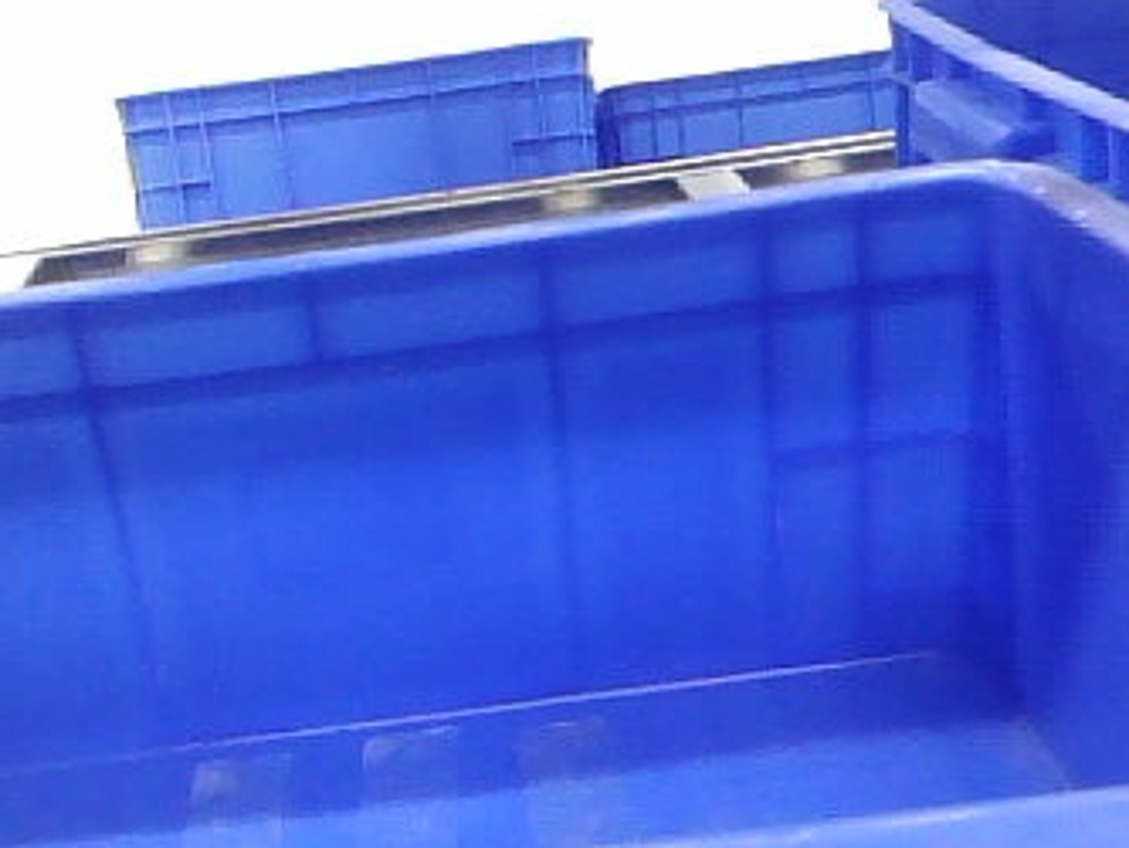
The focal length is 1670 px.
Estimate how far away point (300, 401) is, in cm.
50.2
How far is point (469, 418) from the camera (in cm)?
50.7
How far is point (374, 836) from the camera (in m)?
0.499
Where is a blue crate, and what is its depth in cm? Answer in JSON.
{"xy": [486, 117], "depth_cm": 150.3}
